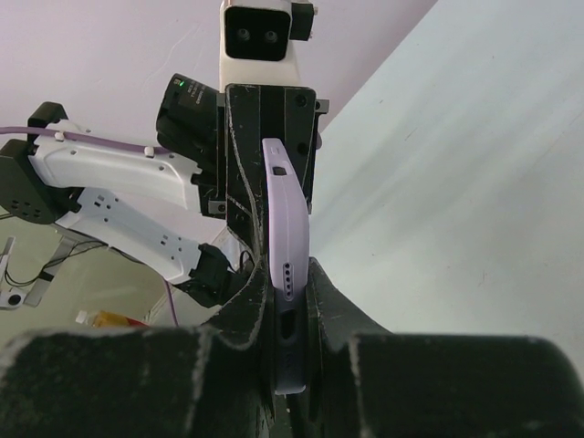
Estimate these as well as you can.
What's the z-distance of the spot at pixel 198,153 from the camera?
Roughly 33 cm.

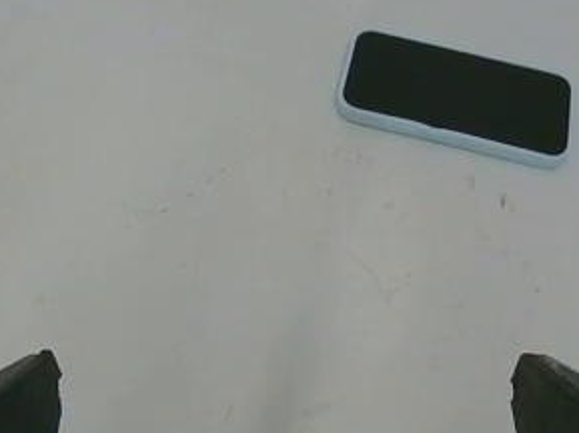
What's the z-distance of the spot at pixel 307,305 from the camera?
Roughly 43 cm.

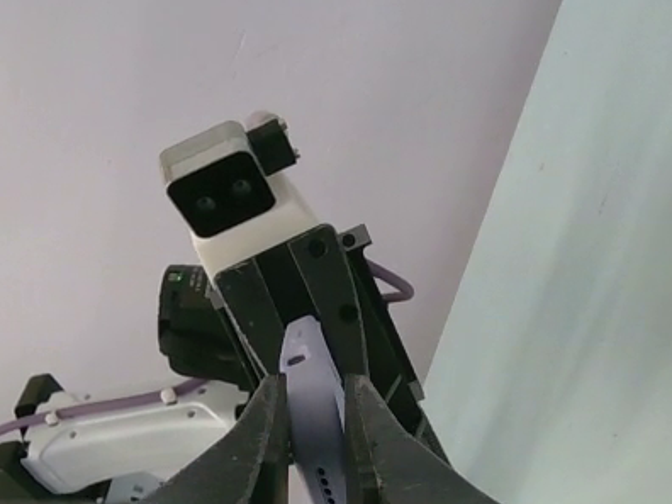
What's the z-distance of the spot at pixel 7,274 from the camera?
Roughly 82 cm.

